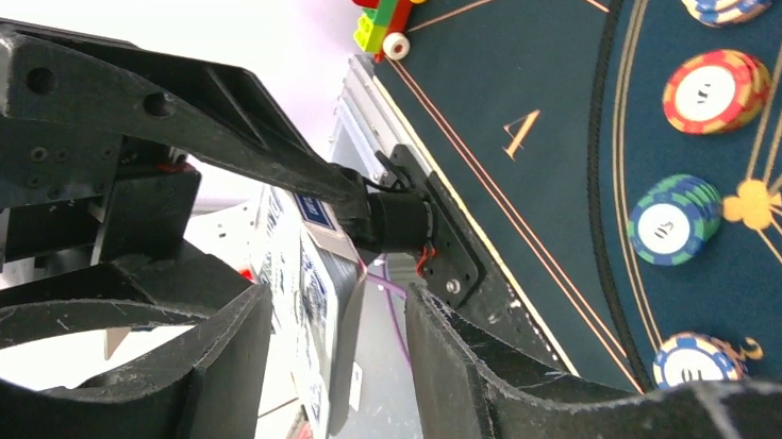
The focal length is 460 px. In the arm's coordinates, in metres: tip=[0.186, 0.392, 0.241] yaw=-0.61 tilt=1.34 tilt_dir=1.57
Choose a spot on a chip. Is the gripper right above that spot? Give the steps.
Chip: at (696, 358)
Spot straight below the gripper: (333, 316)
Error right in the picture ≈ -0.013 m (measured parallel to the ground, though from here the point appears right of the landing spot)
Error up in the picture ≈ -0.029 m
Picture right, in the arm's axes = (cos(yaw), sin(yaw)) = (cos(-0.61), sin(-0.61)) = (0.820, -0.573)
Picture up, in the arm's axes = (-sin(yaw), cos(yaw)) = (0.573, 0.820)
Move = error right * picture right + error up * picture up = -0.013 * (0.820, -0.573) + (-0.029) * (0.573, 0.820) = (-0.027, -0.016) m
New position = tip + move = (0.186, 0.392) + (-0.027, -0.016) = (0.159, 0.376) m
Distance to move = sqrt((-0.027)^2 + (-0.016)^2) = 0.031 m
Lined up (within 0.02 m)? 0.031 >= 0.02, so no
